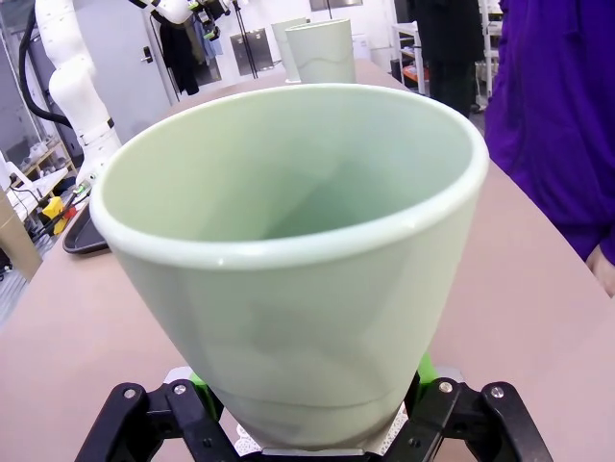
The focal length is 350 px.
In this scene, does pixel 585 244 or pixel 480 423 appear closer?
pixel 480 423

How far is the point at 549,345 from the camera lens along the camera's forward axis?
0.174 m

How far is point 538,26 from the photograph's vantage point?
325 mm

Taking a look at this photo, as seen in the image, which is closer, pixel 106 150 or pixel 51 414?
pixel 51 414

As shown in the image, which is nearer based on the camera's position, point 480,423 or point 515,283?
point 480,423

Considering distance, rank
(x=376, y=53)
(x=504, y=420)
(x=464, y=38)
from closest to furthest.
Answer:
(x=504, y=420)
(x=464, y=38)
(x=376, y=53)

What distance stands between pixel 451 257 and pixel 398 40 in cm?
420.6

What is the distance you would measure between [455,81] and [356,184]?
2.510m

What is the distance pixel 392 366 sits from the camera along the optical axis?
0.228 ft

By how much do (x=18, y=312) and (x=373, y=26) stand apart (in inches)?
167.05

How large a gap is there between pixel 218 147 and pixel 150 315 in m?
0.215

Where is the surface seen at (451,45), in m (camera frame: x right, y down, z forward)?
(0.914, -1.254, 1.889)

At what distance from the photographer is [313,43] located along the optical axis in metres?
0.383

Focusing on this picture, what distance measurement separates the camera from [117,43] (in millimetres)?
3215

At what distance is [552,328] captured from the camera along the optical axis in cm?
18.2

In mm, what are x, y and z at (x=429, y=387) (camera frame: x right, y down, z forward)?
(36, 45, 96)

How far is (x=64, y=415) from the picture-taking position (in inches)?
7.77

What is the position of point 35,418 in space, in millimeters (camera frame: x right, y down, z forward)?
(-225, 146, 195)

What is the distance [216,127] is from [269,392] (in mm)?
78

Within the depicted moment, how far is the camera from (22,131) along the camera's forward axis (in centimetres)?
261.9

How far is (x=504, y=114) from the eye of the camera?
0.504m

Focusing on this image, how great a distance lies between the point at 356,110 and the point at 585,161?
440mm

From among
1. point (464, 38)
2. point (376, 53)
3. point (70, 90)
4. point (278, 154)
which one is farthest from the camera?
point (376, 53)
